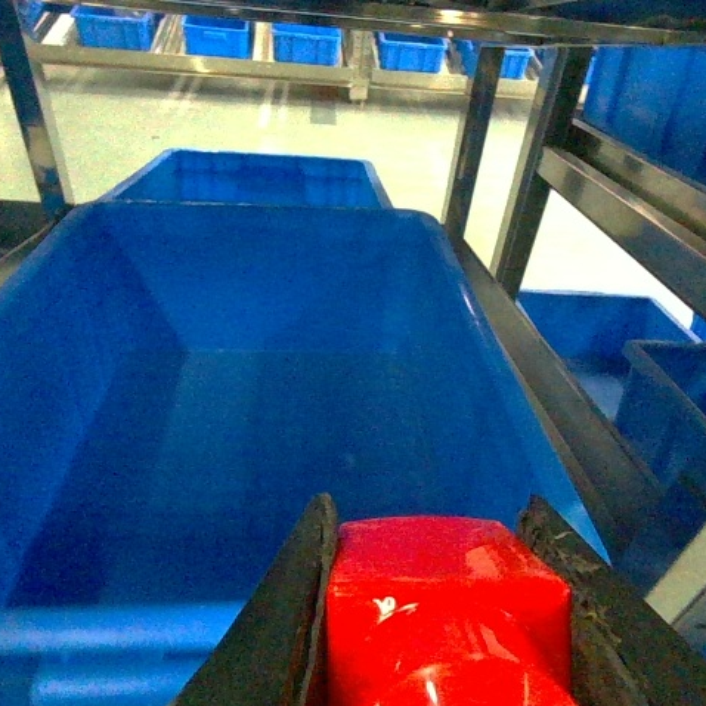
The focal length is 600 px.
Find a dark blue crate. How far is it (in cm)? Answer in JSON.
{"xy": [179, 176], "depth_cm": 89.8}
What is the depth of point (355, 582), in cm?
7.4
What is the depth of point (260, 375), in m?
0.60
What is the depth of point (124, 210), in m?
0.53
